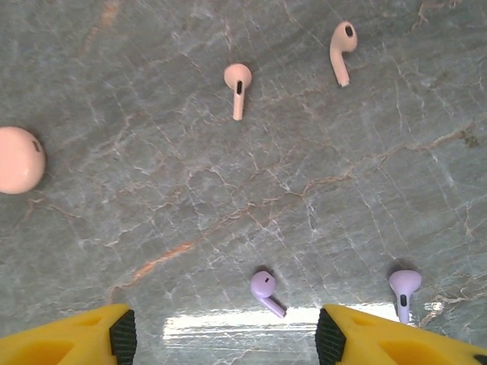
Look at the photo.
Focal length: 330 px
Operator: You're trying to reach the closed round pink case at pixel x=10, y=160. Move left or right?
Robot: left
